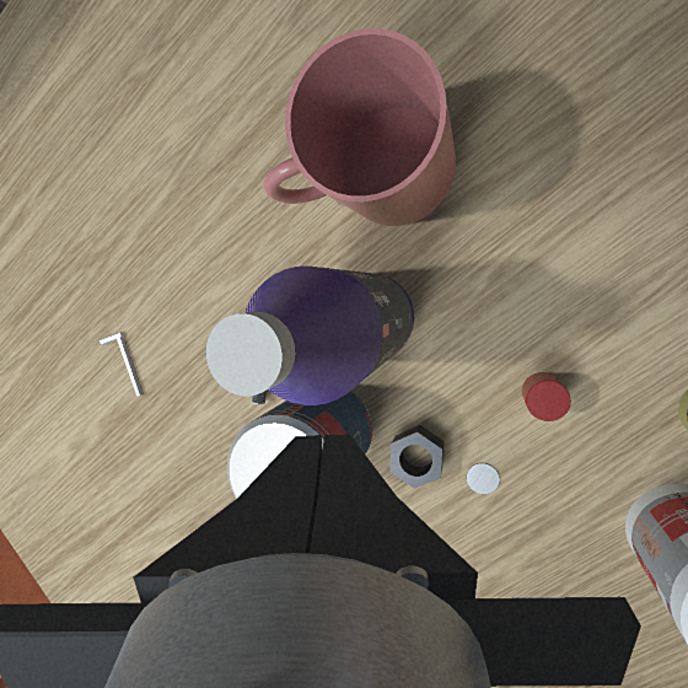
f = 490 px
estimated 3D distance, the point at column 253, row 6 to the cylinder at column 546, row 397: 14 inches
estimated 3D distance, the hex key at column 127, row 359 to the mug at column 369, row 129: 11 inches
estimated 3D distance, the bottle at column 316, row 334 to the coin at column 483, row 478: 9 inches
